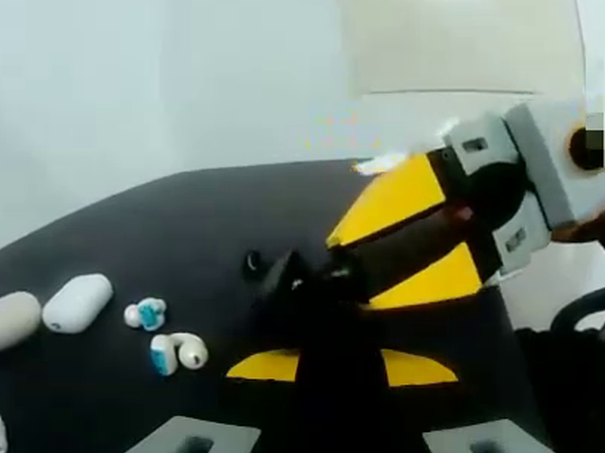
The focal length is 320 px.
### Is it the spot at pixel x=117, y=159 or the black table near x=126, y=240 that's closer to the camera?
black table near x=126, y=240

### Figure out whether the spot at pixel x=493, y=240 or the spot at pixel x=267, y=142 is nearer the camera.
spot at pixel x=493, y=240

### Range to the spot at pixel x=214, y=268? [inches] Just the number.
9.1

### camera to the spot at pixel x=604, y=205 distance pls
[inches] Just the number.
4.2

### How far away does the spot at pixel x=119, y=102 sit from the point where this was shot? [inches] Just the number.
24.4

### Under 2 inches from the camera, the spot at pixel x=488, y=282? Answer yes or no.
no

